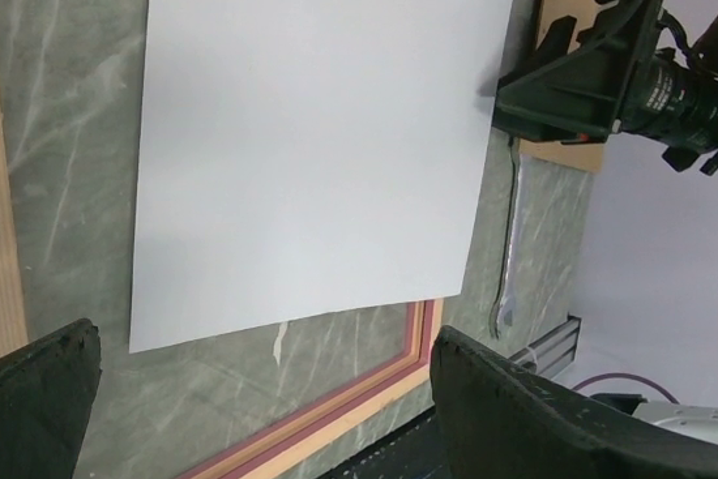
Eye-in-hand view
how far do the fingers have to go forward to get to the plain white sheet @ <324, 51>
No need to be exact. Tell me briefly.
Answer: Close to 21 centimetres.
